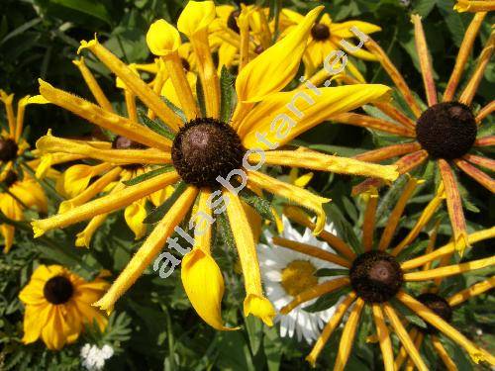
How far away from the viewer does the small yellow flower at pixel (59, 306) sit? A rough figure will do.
34 cm
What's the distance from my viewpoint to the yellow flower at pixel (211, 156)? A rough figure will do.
21 cm
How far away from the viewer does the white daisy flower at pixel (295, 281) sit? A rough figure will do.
32 cm
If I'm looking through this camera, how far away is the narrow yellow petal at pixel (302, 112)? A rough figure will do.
20 cm
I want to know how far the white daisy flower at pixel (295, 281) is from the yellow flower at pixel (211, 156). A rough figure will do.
12 cm
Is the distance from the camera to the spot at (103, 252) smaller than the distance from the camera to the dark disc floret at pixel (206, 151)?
No
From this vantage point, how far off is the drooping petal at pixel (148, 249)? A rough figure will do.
21 cm
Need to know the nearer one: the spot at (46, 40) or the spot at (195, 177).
The spot at (195, 177)
